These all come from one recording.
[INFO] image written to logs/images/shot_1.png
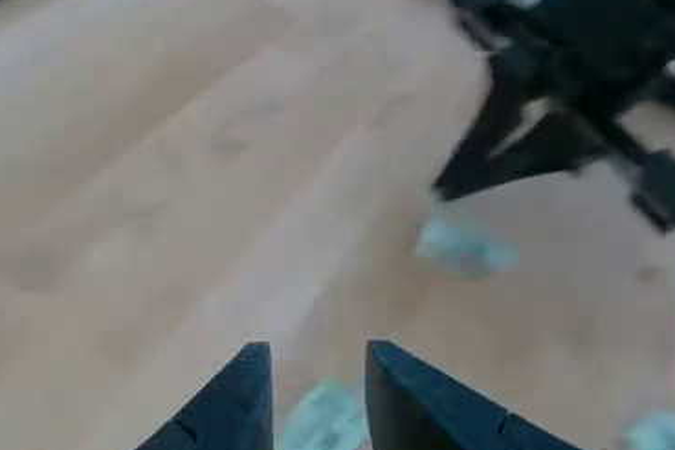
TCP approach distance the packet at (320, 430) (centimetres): 12.5
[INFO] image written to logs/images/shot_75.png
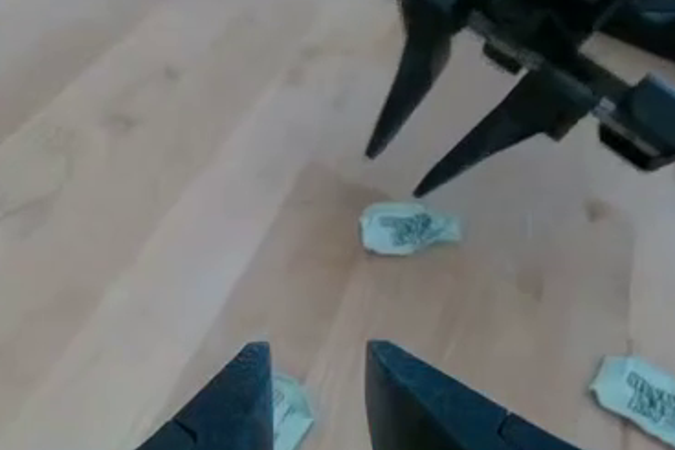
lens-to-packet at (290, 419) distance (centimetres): 23.5
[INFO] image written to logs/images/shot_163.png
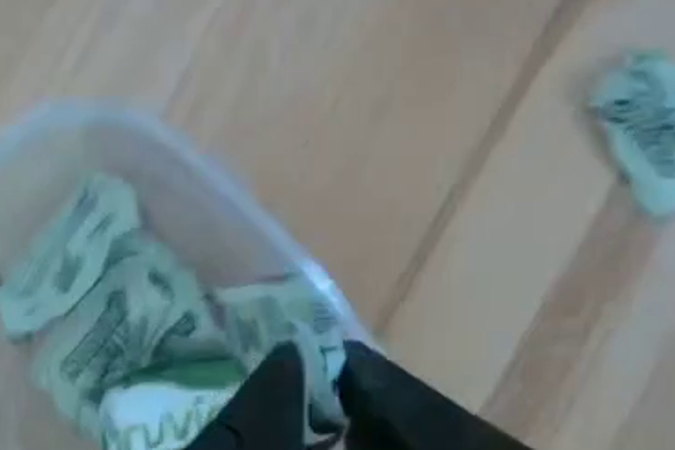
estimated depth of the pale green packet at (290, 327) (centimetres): 14.4
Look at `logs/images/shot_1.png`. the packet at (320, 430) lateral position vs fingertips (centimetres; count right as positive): 1.6
